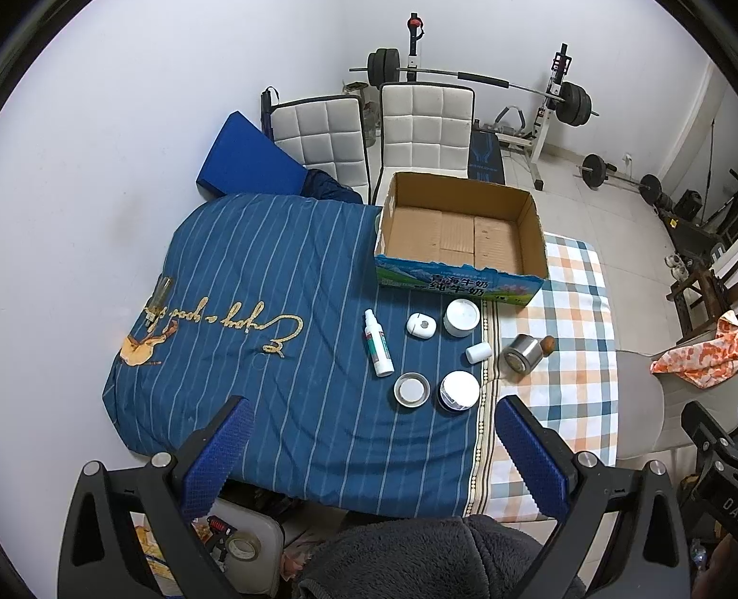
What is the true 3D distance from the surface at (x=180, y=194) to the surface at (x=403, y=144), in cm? Approx. 90.8 cm
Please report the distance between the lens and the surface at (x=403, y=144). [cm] Approx. 114.1 cm
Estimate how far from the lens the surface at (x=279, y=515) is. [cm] Approx. 79.8 cm
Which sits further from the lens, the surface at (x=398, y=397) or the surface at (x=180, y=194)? The surface at (x=180, y=194)
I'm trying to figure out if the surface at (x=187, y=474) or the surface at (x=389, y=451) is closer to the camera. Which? The surface at (x=187, y=474)
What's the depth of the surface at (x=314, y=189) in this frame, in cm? Approx. 106.8 cm
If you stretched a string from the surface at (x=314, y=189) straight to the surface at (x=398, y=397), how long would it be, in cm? Approx. 87.7 cm
